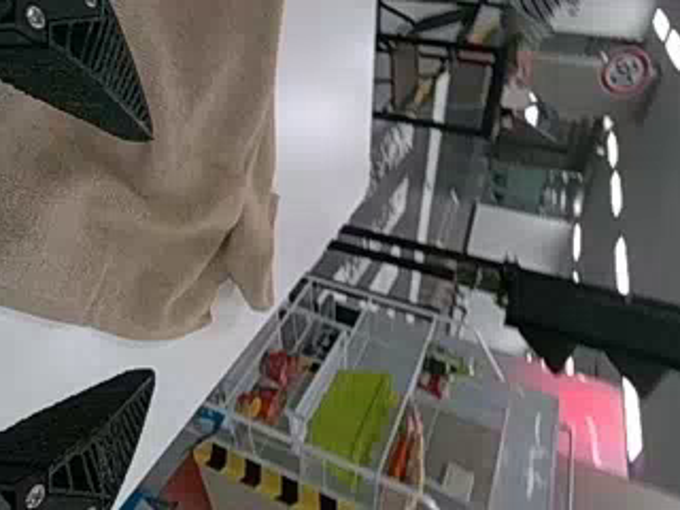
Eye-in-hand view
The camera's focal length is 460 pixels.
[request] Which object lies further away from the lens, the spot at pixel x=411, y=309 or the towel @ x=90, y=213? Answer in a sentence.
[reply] The spot at pixel x=411, y=309 is farther.
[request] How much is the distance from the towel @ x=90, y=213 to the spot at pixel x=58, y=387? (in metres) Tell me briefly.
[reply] Around 0.139 metres.
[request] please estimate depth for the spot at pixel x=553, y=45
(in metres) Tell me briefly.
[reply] Close to 9.150 metres.
